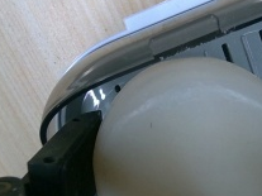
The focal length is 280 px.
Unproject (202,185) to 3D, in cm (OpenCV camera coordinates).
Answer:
(2.0, 2.5, 7.5)

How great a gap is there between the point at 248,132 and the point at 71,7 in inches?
4.47

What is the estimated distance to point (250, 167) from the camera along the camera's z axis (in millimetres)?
73

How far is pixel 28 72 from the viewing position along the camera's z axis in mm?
160

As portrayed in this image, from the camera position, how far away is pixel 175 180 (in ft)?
0.250

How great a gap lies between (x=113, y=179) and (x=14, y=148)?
0.111 meters

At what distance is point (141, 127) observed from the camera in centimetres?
7.5

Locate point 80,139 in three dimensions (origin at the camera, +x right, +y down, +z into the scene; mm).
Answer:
(-14, 12, 80)

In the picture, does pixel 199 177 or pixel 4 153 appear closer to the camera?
pixel 199 177

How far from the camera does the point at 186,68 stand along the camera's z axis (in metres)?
0.076

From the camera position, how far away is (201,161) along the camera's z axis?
0.073 m

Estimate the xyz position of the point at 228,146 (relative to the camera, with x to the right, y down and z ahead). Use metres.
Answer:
(0.027, 0.013, 0.072)

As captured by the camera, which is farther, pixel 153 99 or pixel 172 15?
pixel 172 15

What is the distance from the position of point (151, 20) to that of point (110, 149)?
85mm

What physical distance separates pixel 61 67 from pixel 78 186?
94 millimetres

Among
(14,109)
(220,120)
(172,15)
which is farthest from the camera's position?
(14,109)

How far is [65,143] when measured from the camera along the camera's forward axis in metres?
0.077

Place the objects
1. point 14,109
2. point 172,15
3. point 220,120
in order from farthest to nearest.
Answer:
point 14,109 → point 172,15 → point 220,120

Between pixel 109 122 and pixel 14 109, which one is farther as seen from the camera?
pixel 14 109

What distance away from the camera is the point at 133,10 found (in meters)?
0.144

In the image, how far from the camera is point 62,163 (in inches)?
2.69

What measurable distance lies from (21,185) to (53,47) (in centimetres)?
10.0
